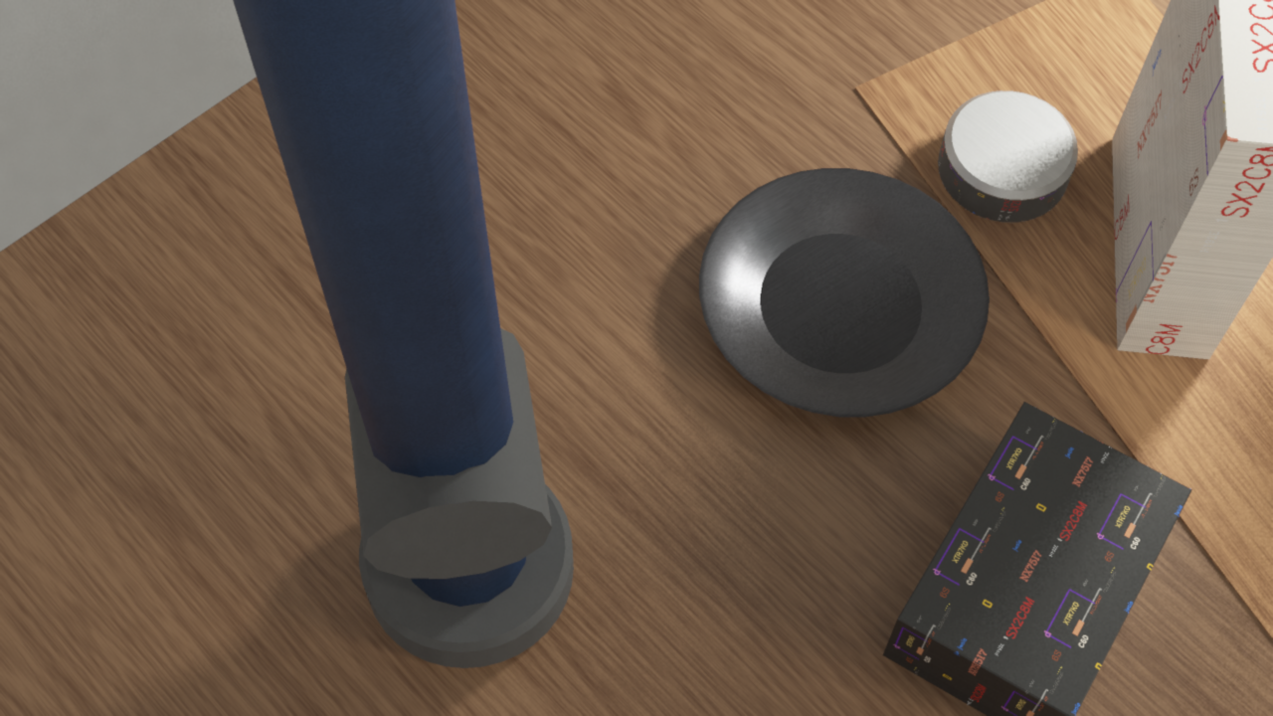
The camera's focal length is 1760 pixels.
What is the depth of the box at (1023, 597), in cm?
98.4
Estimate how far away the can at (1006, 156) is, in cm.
109.8
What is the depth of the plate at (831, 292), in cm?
108.4
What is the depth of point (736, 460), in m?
1.050
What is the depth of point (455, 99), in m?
0.601
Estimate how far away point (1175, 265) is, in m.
0.995
